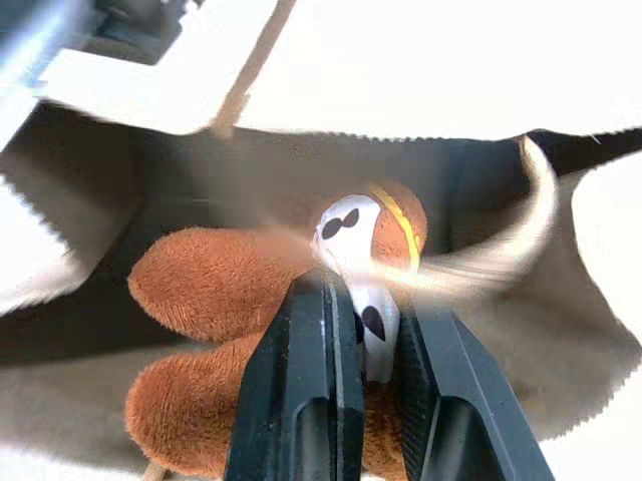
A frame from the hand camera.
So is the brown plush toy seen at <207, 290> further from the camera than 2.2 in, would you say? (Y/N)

Y

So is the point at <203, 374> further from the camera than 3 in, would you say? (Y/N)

Y

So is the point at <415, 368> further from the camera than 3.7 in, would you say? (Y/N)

N

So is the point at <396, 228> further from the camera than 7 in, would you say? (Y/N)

N

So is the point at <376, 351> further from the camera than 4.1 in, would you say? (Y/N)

N

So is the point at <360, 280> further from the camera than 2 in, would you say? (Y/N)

Y

